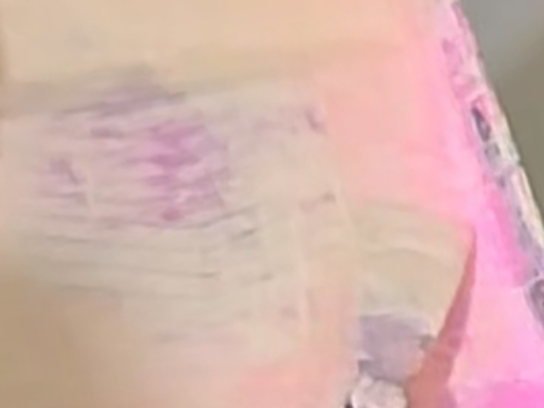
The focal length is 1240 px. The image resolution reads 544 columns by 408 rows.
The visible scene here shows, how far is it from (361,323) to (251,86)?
0.502ft

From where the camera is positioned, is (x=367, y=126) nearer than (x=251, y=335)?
No

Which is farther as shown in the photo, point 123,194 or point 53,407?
point 123,194

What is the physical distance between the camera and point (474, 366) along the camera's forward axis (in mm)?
536

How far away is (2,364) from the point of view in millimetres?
518

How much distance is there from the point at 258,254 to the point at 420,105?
113 mm

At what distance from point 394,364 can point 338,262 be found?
6.8 centimetres

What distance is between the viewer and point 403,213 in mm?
565

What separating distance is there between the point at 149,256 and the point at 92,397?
0.072 meters

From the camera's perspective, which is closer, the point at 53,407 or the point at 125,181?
the point at 53,407

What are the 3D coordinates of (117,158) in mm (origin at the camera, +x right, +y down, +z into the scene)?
(-73, -22, 579)

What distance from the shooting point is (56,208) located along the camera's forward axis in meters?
0.561

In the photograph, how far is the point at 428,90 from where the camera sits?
0.604 m

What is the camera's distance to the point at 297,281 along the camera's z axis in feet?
1.799

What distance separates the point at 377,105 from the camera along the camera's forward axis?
1.984 ft

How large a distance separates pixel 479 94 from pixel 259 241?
12.1 centimetres

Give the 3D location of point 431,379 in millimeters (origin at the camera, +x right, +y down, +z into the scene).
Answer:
(68, 75, 531)

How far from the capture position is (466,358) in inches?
21.24

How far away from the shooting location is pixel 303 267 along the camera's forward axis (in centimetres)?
55.2

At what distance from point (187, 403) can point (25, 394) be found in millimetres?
68

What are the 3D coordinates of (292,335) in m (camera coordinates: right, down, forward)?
(0.009, 0.057, 0.535)
